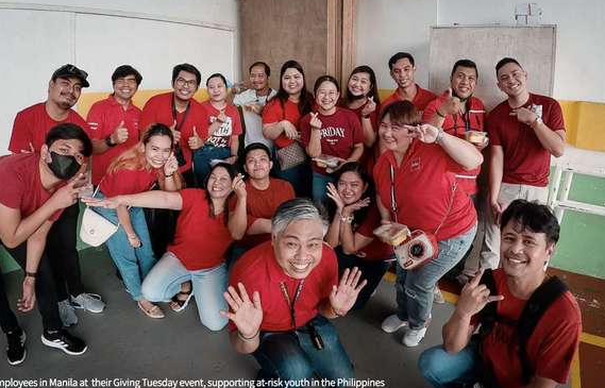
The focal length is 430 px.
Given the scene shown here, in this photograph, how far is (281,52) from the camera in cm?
487

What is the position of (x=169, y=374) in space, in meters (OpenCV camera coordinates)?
(-0.78, 1.06, 2.54)

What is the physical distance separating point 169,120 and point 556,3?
317cm

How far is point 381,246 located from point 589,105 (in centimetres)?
197

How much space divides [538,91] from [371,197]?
1593mm

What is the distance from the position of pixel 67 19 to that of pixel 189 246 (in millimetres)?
2269

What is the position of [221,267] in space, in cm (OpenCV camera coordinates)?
(-58, 53, 313)

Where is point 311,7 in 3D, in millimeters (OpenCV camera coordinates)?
(87, -1921, 4475)

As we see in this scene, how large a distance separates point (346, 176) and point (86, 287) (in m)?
2.34

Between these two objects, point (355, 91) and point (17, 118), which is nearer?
point (17, 118)

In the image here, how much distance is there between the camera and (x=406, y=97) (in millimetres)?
3642

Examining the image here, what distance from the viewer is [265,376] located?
7.72 ft

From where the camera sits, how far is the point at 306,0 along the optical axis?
450 cm

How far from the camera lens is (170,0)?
4426mm

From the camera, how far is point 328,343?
2.35 metres

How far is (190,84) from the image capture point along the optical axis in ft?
11.5

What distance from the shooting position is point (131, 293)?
331 centimetres

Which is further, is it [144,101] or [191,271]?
[144,101]

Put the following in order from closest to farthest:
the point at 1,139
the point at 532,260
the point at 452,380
the point at 532,260 → the point at 452,380 → the point at 1,139

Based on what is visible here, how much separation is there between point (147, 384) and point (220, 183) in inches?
49.5

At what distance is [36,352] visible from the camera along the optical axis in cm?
273

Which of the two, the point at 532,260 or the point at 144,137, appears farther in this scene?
the point at 144,137

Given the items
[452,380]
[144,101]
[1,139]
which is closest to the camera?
[452,380]
